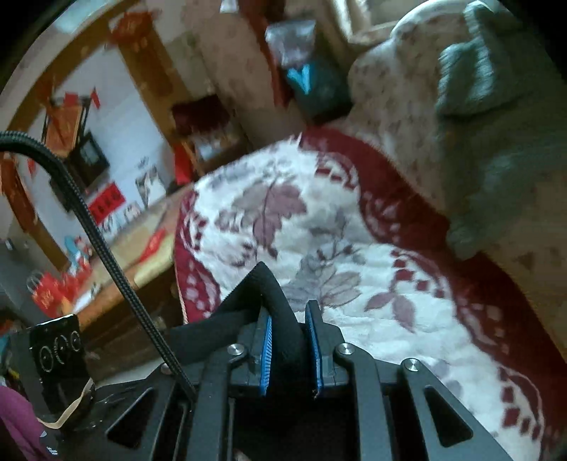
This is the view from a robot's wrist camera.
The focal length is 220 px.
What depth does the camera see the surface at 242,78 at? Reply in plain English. The surface at 242,78 is at a depth of 1.012 meters.
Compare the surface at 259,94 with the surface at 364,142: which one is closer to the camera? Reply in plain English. Comparing the surface at 259,94 with the surface at 364,142, the nearer to the camera is the surface at 364,142.
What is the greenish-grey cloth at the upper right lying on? It is draped over pale fabric with a floral pattern.
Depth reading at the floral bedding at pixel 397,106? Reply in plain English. The distance between the lens and the floral bedding at pixel 397,106 is 0.376 meters.
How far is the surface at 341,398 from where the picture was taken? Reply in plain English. The range from the camera to the surface at 341,398 is 0.065 meters.
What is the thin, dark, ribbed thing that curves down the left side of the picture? It looks like a flexible cable or hose with a ribbed black covering.
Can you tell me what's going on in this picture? A black gripper reaches toward white fabric with a dark red floral pattern in a cluttered room, with a wooden surface and various red items blurred in the background.
